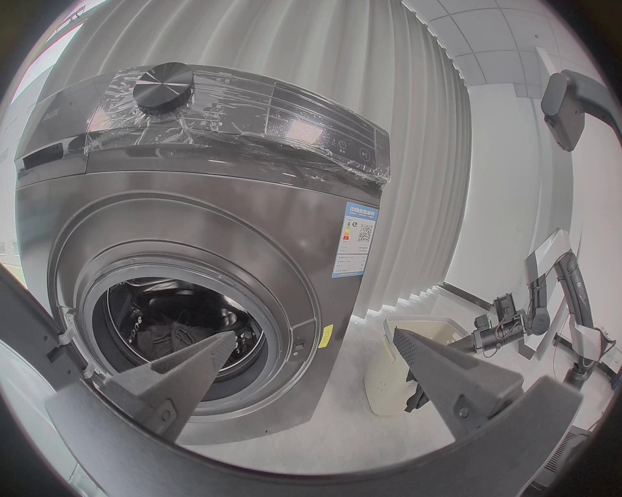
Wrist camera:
Q: Say whether the spot at (334,353) is located less than 20 in from the camera that shot this. Write 1 for yes and 0 for no.
A: 1
Q: Say whether the spot at (280,121) is located less than 10 in from the camera that shot this. Write 1 for yes and 0 for no.
A: 1
Q: Say whether the spot at (428,272) is located less than 90 in from the camera that shot this. Write 1 for yes and 0 for no.
A: 1
Q: Say whether the spot at (215,370) is located less than 7 in from the camera that shot this. Write 1 for yes and 0 for no.
A: 1
Q: Say whether the spot at (414,234) is located less than 79 in from the camera that shot this. Write 1 for yes and 0 for no.
A: 1
Q: Say whether the spot at (284,206) is located less than 3.2 in from the camera that shot this. Write 1 for yes and 0 for no.
A: 0
Q: How far into the scene is the spot at (271,207), counting from the camera? Answer in inches. Number only.
A: 6.8
